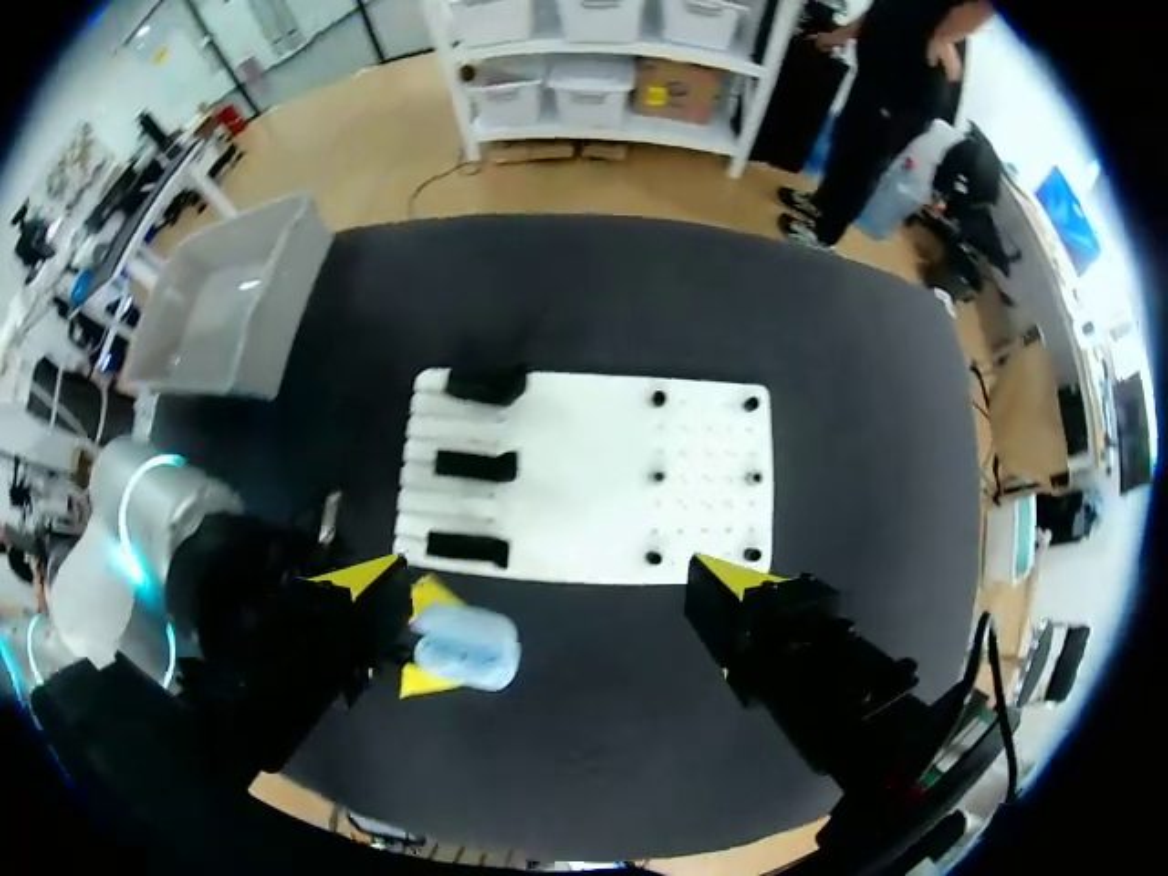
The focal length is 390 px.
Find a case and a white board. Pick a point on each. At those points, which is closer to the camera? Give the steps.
Case: at (466, 646), depth ≈ 14.8 cm
White board: at (604, 479), depth ≈ 28.2 cm
Comparison: 14.8 < 28.2
Closer: case
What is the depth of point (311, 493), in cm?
29.8
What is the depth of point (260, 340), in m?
0.281
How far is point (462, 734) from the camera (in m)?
0.238
